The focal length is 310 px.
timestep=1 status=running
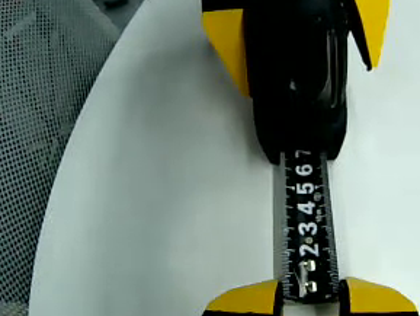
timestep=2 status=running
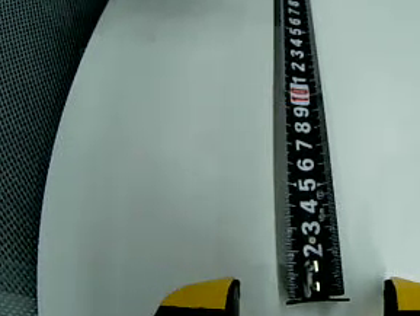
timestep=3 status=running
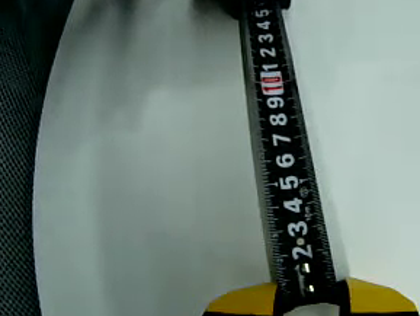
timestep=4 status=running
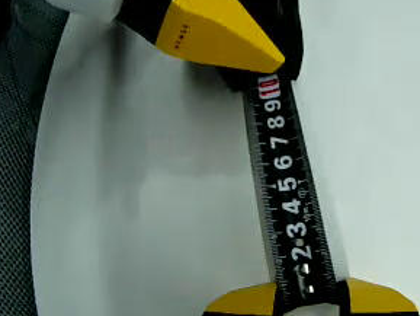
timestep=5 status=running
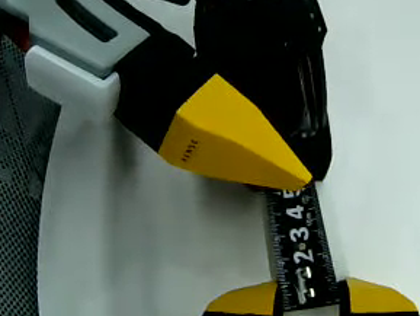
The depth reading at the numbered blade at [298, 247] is 5 inches.
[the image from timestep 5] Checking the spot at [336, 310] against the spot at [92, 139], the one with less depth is the spot at [336, 310].
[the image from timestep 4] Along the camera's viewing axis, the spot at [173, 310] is 5 inches out.
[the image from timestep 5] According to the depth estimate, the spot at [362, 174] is 5 inches from the camera.
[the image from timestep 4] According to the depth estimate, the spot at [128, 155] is 7 inches from the camera.
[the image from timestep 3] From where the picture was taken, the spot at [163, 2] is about 8 inches away.
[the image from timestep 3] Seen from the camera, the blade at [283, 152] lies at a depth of 5 inches.
